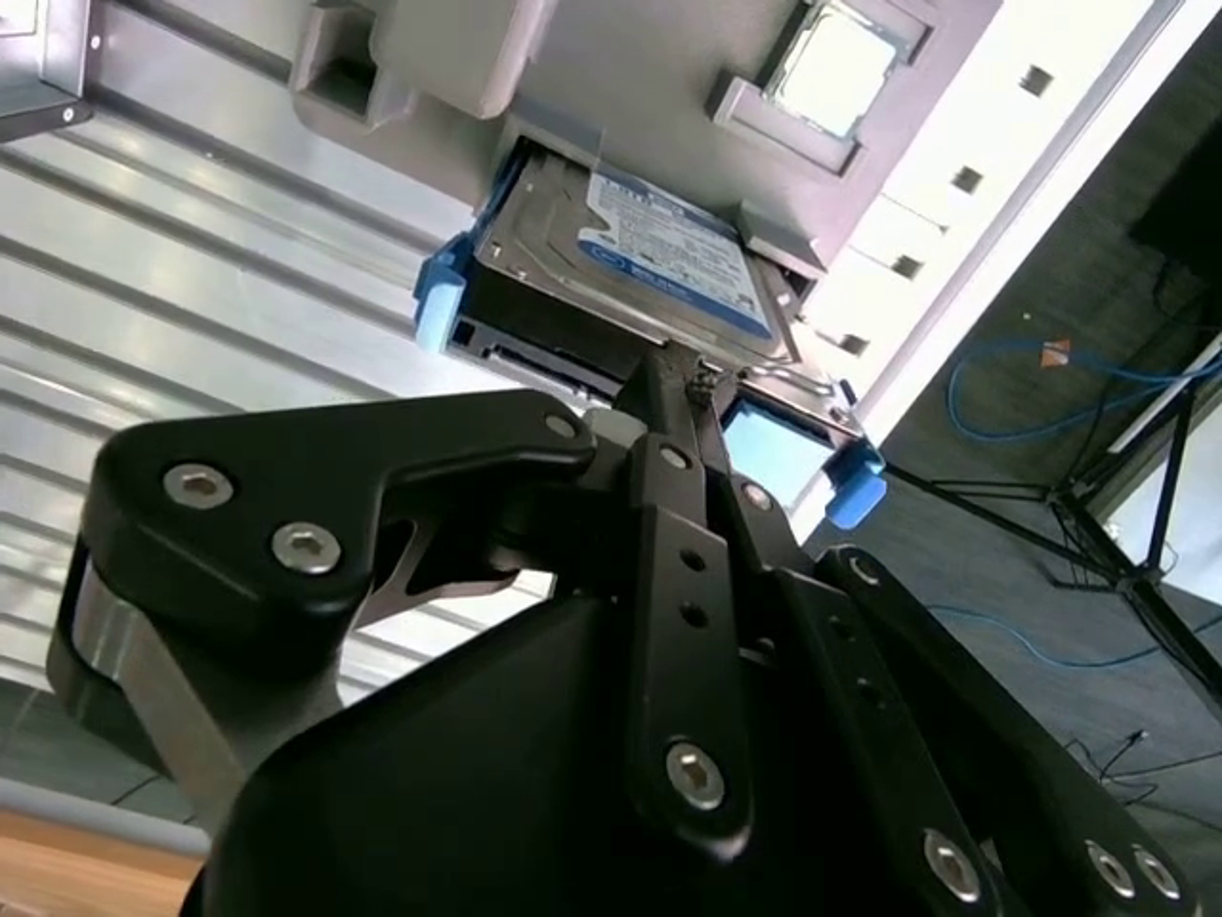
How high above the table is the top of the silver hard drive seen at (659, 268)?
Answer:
151 mm
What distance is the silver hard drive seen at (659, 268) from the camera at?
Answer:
208 mm
